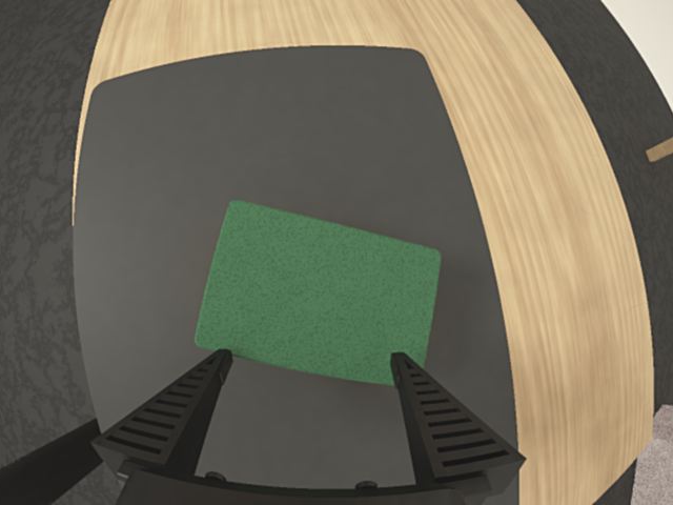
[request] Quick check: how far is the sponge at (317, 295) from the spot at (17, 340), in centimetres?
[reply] around 131.8 cm
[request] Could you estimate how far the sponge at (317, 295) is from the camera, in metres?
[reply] around 0.141 m
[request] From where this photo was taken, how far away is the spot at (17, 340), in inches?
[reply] around 28.0 in
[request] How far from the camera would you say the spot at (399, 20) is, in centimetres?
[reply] around 24.3 cm
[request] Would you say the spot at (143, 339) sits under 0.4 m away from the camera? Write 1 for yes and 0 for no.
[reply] 1
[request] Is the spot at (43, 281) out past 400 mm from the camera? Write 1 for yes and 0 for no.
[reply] 1
